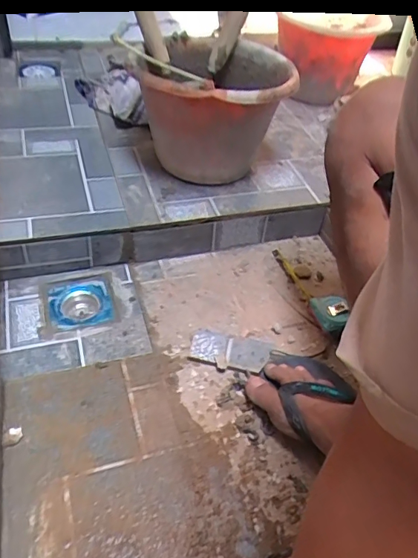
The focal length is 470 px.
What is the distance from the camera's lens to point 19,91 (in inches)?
47.52

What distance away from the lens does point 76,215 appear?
0.807 meters

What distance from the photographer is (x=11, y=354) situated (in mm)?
690

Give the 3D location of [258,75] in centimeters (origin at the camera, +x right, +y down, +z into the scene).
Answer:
(9.7, -40.1, 92.6)

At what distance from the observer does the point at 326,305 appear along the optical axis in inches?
30.43

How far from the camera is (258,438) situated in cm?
62.6

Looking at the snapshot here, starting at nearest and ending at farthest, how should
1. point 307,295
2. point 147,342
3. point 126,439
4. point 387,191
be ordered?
point 387,191
point 126,439
point 147,342
point 307,295

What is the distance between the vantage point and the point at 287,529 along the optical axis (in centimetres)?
54.6

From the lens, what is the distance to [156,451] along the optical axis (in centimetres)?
60.4

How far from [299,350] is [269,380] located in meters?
0.107

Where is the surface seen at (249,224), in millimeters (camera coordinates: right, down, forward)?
(76, -104, 888)

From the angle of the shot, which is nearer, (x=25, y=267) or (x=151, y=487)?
(x=151, y=487)

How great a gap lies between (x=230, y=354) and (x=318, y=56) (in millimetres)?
826

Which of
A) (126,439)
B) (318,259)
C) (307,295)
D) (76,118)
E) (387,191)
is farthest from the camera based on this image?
(76,118)

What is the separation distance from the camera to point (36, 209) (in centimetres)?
80.0

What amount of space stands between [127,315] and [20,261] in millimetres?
194

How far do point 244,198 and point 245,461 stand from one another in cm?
49.3

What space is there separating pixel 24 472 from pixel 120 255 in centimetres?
38.4

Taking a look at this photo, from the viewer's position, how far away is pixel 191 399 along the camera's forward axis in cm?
66.3

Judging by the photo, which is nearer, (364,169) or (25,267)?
(364,169)

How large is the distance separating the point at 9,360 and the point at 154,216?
0.339m

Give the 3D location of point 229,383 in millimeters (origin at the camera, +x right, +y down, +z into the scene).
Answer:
(30, 151, 683)

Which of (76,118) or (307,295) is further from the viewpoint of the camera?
(76,118)
